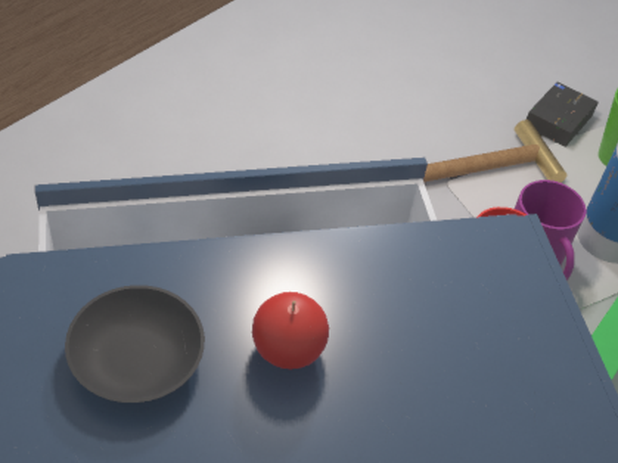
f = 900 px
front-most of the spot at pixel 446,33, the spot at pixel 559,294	spot at pixel 559,294
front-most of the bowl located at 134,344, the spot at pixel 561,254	bowl located at 134,344
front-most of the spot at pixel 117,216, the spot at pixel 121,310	spot at pixel 121,310
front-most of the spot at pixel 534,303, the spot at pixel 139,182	spot at pixel 534,303
